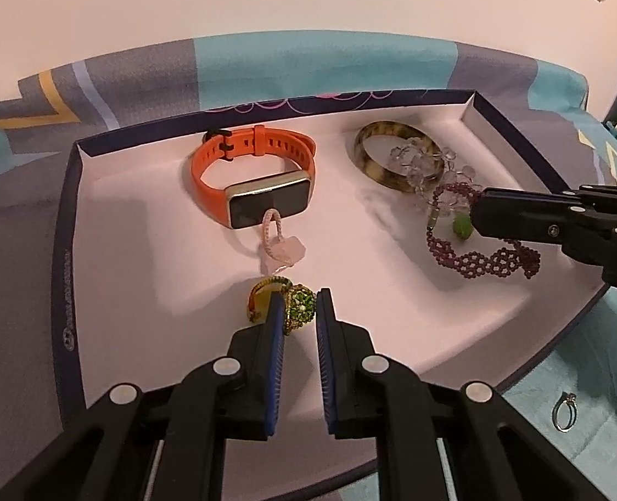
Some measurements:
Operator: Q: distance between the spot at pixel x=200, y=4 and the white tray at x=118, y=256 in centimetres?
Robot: About 18.5 cm
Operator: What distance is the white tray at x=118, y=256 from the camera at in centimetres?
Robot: About 14.7 cm
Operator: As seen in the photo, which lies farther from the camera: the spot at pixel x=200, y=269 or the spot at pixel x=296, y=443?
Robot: The spot at pixel x=200, y=269
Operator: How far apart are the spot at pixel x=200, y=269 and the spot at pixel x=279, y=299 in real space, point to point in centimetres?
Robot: About 5.1 cm
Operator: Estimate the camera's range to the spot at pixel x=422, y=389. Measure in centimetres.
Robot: About 7.2 cm
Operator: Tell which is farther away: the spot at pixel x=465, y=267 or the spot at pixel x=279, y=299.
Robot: The spot at pixel x=465, y=267
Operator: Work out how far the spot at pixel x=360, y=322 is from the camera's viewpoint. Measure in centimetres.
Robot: About 14.8 cm
